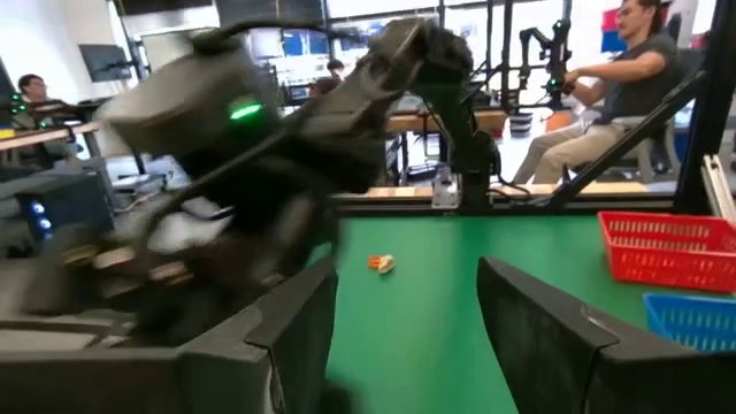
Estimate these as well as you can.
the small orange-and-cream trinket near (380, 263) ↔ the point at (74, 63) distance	426.9 cm.
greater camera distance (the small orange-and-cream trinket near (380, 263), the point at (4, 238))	The point at (4, 238).
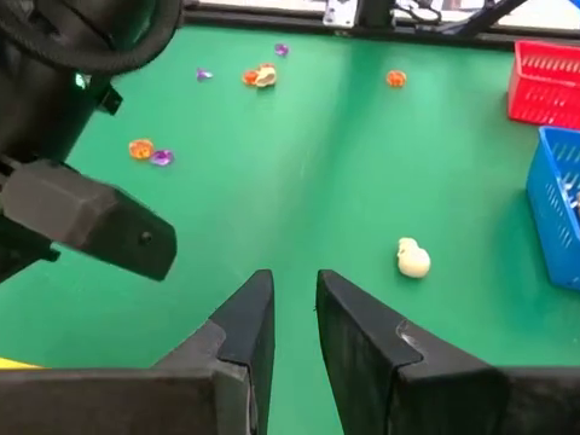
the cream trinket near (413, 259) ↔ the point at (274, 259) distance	10.3 cm.
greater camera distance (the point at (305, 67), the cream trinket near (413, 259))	The point at (305, 67).
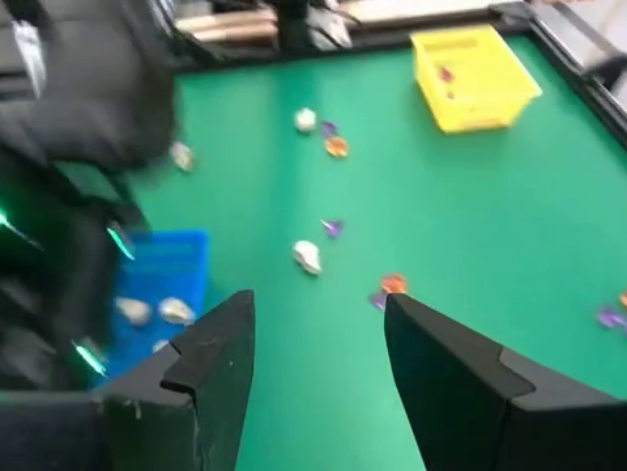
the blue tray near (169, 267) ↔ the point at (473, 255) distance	31.0 cm.
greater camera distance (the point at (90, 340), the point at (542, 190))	The point at (542, 190).
